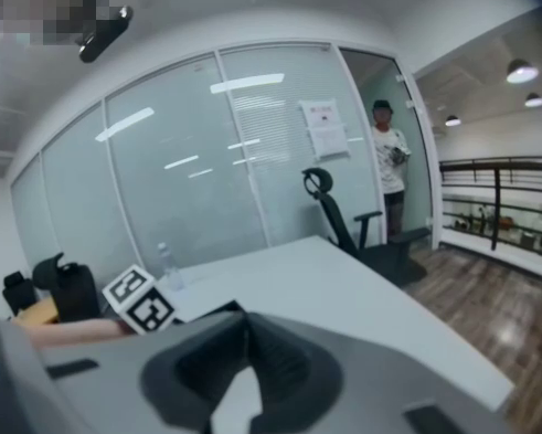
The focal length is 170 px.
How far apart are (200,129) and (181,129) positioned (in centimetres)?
14.9

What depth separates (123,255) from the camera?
1078mm

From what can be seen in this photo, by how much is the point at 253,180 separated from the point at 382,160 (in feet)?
4.377

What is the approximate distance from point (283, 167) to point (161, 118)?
103.1 centimetres

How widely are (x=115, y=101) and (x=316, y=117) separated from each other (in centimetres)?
174.0

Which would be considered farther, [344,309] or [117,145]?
[117,145]

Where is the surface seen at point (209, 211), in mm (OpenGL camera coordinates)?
(-457, 46, -1176)

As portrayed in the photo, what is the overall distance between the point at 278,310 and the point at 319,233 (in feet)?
3.246

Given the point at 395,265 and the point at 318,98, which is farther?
the point at 318,98

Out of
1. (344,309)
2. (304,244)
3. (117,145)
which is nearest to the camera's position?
(344,309)

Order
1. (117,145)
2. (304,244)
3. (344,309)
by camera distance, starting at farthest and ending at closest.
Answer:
(117,145) > (304,244) > (344,309)

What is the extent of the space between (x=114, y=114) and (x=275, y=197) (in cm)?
158.9

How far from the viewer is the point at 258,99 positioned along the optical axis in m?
1.156

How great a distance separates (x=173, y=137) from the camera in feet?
3.533

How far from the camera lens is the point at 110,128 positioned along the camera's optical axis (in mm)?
959

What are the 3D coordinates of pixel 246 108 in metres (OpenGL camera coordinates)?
(-0.162, 0.826, -1.149)

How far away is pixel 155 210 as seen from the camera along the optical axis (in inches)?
43.41

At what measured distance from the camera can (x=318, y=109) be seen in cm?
123.0

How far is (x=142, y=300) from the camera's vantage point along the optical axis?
0.510 ft

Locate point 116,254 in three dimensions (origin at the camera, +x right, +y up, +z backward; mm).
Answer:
(-1353, -310, -1065)

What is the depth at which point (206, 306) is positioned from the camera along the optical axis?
504 mm

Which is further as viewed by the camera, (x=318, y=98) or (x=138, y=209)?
(x=318, y=98)

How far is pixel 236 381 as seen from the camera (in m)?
0.227
